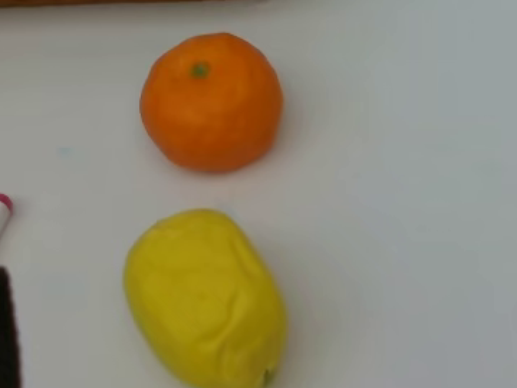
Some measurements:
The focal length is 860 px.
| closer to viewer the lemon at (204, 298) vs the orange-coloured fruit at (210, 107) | The lemon |
